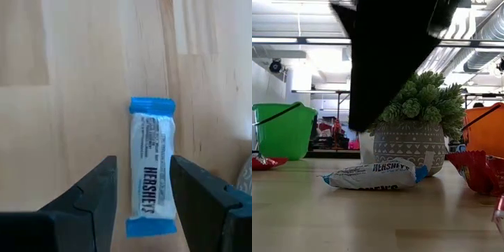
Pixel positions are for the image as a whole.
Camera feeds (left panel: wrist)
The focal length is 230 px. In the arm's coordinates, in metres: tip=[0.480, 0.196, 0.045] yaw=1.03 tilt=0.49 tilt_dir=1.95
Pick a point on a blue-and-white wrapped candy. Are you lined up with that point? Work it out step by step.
Blue-and-white wrapped candy: pixel (152, 165)
Where the gripper would land: (118, 154)
Error right in the image: about 0.017 m
Error up in the image: about -0.006 m
Image right, in the arm's axes = (cos(yaw), sin(yaw)) = (cos(1.03), sin(1.03)) = (0.515, 0.857)
Image up, in the arm's axes = (-sin(yaw), cos(yaw)) = (-0.857, 0.515)
Move = error right * image right + error up * image up = 0.017 * (0.515, 0.857) + (-0.006) * (-0.857, 0.515) = (0.014, 0.011) m
New position = tip + move = (0.480, 0.196) + (0.014, 0.011) = (0.494, 0.207) m
Distance to move = sqrt(0.014^2 + 0.011^2) = 0.018 m
Lined up (within 0.02 m)? 0.018 < 0.02, so yes
